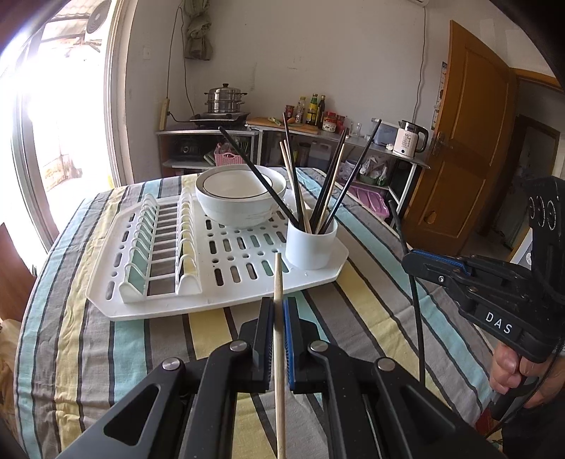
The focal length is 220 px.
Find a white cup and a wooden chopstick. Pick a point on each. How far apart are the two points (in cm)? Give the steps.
White cup: pixel (307, 250), depth ≈ 28.3 cm
Wooden chopstick: pixel (285, 209), depth ≈ 27.5 cm
Difference in the image plane ≈ 6.0 cm
Depth difference = 28.3 - 27.5 = 0.8 cm
Distance = √(difference in the image plane² + depth difference²) = √(6.0² + 0.8²) = 6.1 cm
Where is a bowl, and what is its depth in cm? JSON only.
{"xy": [256, 206], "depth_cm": 31.0}
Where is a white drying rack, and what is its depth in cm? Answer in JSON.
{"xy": [165, 260], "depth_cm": 28.8}
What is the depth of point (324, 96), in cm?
130.5
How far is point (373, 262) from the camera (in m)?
0.350
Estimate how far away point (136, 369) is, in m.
0.167
